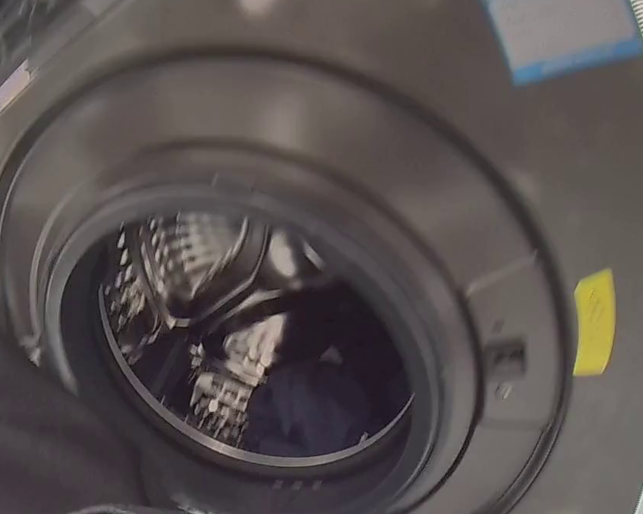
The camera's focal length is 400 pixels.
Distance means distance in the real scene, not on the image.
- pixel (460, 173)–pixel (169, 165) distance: 0.151 m.
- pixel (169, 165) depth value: 0.216 m.
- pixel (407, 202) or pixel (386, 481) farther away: Pixel (386, 481).
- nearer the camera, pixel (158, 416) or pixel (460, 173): Pixel (460, 173).
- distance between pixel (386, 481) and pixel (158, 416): 0.253 m.
